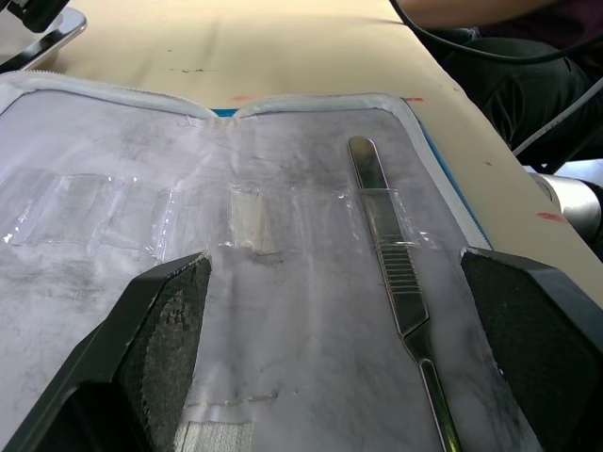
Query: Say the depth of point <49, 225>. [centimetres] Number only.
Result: 12.0
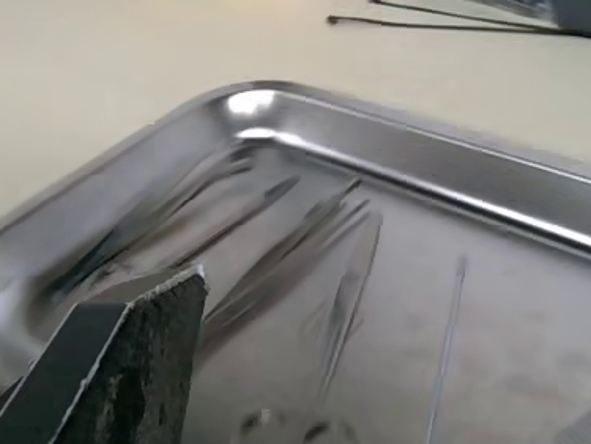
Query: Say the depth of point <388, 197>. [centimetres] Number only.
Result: 29.3
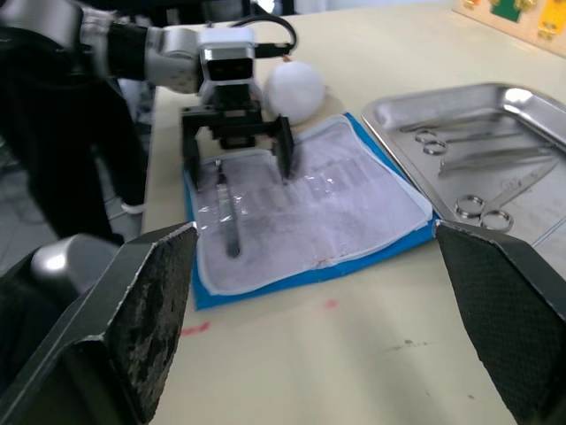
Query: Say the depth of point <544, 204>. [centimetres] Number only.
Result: 28.4
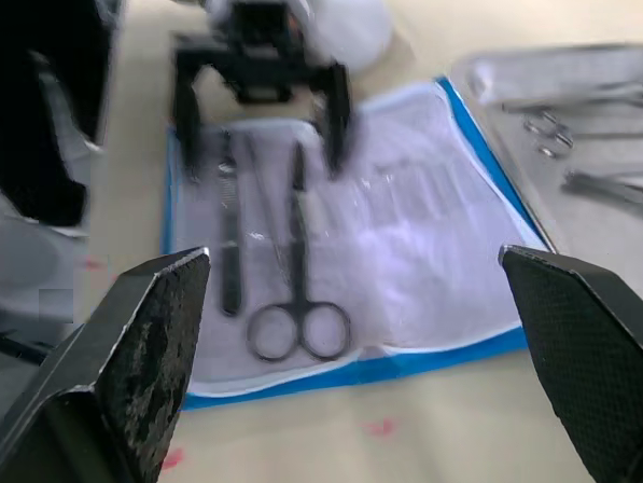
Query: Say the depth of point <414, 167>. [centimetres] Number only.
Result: 24.7
